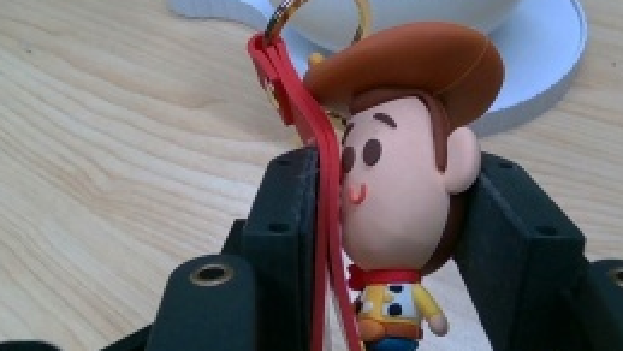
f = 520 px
* **camera range to pixel [39, 70] (metres):** 0.311
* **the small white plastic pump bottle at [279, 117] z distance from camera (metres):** No small white plastic pump bottle visible
